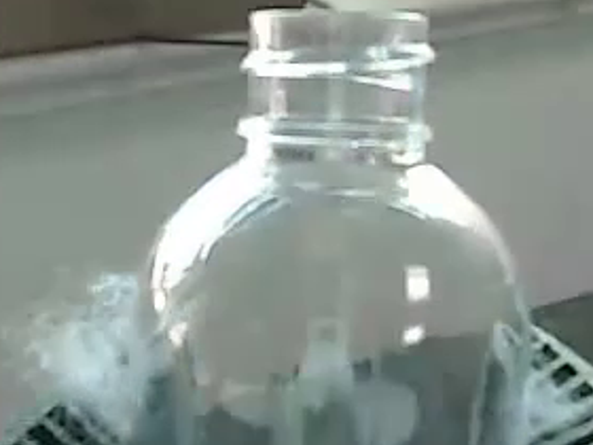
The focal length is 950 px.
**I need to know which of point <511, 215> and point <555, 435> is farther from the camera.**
point <511, 215>

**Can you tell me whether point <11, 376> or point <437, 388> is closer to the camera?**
point <437, 388>

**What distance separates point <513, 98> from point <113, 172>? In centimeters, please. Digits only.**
25.1

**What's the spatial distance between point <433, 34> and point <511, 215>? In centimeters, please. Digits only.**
16.5

